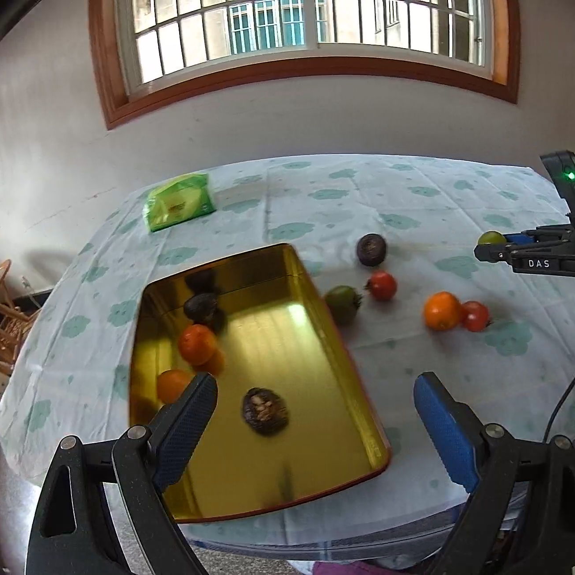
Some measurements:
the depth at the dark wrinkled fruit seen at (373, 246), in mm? roughly 317 mm
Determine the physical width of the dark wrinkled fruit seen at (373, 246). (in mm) roughly 37 mm
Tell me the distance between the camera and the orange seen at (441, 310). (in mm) roughly 234 mm
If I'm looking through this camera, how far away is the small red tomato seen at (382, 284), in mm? roughly 277 mm
